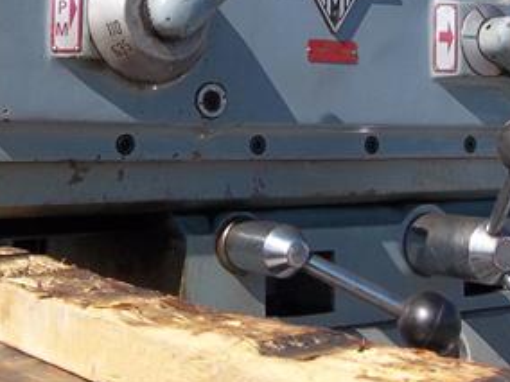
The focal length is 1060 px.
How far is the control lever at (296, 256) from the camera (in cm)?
83.4
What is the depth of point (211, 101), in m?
0.84
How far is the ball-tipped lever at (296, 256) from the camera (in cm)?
83.4
